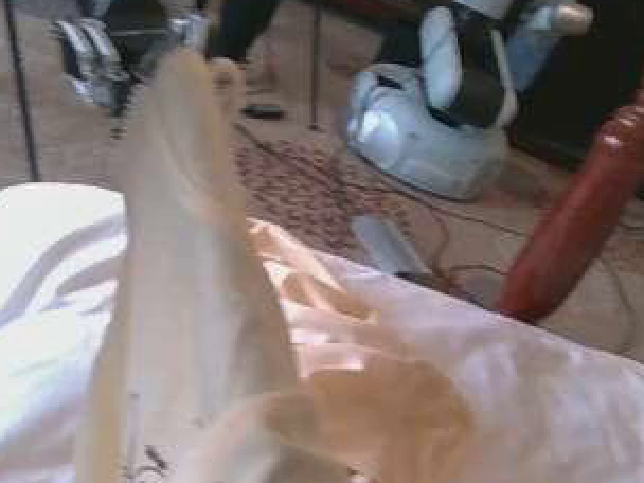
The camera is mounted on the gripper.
lens-to-point (49,473) distance ... 0.59 m
closer: point (405,51) or point (390,206) ... point (390,206)
point (390,206) to point (414,138) straight line ... 0.26 m
point (528,47) distance to camera ... 3.00 m
point (414,138) camera depth ... 2.78 m
lens-to-point (333,79) distance ... 3.42 m
depth at point (399,106) ... 2.82 m
